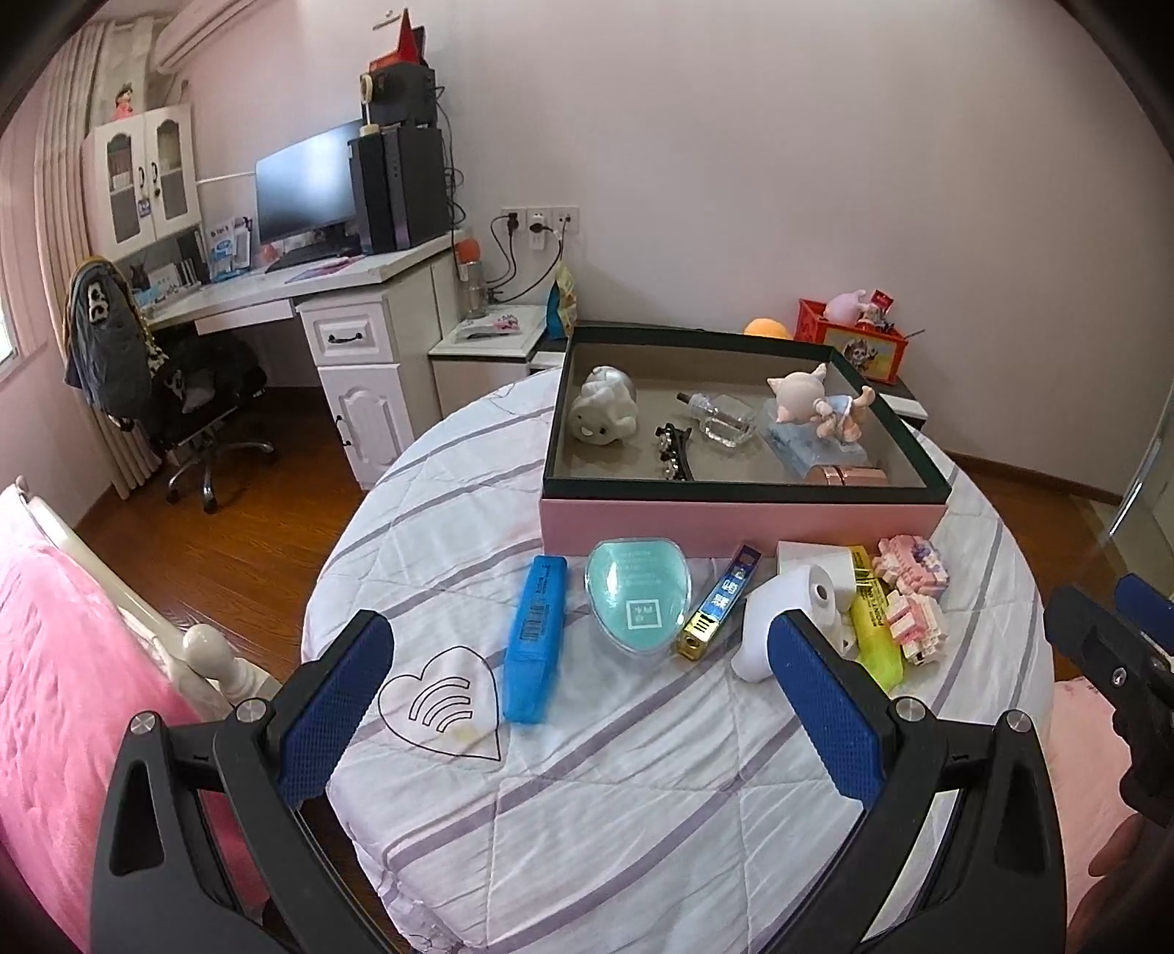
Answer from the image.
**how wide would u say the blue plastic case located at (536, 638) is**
2.7 cm

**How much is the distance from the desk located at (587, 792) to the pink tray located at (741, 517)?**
17.1 cm

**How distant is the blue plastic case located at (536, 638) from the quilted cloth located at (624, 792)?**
8.8 cm

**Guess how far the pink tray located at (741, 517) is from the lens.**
25.1 cm

